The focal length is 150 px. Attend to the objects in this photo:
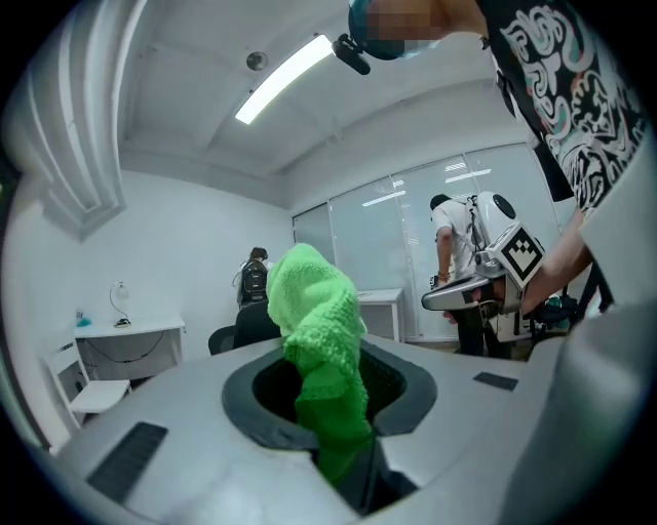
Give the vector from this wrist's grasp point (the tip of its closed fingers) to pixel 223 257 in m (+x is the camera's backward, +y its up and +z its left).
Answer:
(-1.859, 0.081, 1.509)

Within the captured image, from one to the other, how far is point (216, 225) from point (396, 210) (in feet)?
8.63

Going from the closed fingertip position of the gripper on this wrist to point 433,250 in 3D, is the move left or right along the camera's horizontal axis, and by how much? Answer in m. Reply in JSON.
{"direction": "right", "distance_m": 1.380}

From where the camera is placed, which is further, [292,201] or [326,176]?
[292,201]

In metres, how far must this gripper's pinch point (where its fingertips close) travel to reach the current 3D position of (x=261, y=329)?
0.52

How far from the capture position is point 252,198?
253.0 centimetres

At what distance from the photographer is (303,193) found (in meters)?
3.02

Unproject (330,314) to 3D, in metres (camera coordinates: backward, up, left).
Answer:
(-0.084, -0.031, -0.001)

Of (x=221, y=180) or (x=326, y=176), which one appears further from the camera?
(x=326, y=176)

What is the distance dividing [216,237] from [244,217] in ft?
2.02

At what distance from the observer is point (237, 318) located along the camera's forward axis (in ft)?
1.58

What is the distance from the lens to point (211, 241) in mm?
1863

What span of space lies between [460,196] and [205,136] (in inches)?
147.83

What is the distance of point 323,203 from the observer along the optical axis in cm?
278.6

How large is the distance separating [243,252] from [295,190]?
1.76 metres

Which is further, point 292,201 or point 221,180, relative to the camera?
point 292,201

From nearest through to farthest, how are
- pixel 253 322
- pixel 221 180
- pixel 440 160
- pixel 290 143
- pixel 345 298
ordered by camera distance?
1. pixel 345 298
2. pixel 253 322
3. pixel 440 160
4. pixel 221 180
5. pixel 290 143

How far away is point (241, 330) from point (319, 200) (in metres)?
2.70

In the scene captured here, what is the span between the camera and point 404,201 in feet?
6.59

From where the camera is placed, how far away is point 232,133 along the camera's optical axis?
1.93m

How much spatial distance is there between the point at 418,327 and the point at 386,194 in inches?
78.72

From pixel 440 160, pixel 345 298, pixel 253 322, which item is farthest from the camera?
pixel 440 160

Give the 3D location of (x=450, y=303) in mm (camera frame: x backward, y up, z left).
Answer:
(-191, -64, -179)

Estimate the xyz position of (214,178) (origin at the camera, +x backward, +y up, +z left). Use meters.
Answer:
(-1.971, 1.289, 1.818)

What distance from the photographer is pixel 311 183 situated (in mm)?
2905

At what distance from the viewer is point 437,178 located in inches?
68.40

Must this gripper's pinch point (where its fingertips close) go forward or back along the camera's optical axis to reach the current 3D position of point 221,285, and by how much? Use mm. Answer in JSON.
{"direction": "forward", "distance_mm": 1771}
